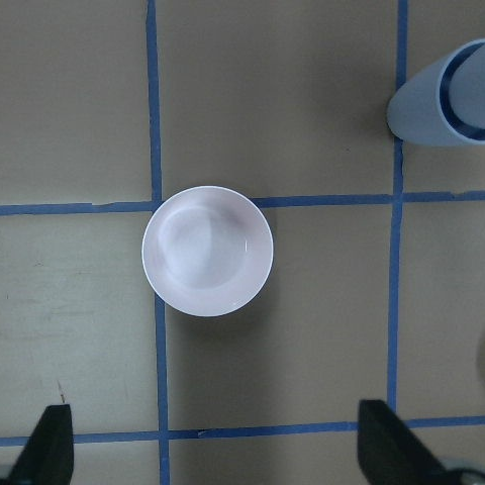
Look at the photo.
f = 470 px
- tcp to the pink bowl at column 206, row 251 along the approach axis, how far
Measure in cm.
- approximately 30.9 cm
